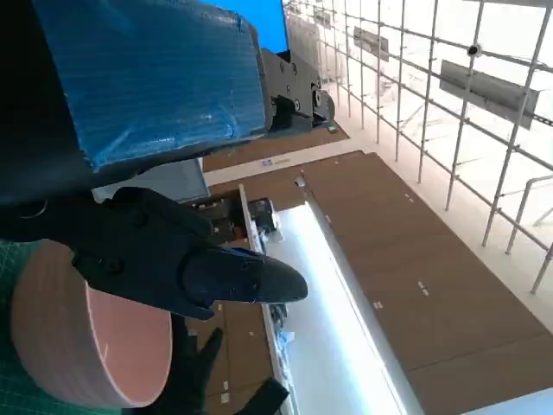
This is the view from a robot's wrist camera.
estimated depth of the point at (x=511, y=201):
9.0 feet
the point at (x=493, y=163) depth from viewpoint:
9.2 feet
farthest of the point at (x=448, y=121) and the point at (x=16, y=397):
The point at (x=448, y=121)
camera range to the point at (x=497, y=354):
6.3 feet
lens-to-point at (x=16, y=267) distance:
1.0 feet
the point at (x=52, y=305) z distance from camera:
0.8 feet
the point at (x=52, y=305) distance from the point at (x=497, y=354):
7.7 feet
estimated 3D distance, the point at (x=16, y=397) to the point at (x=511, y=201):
10.8 feet
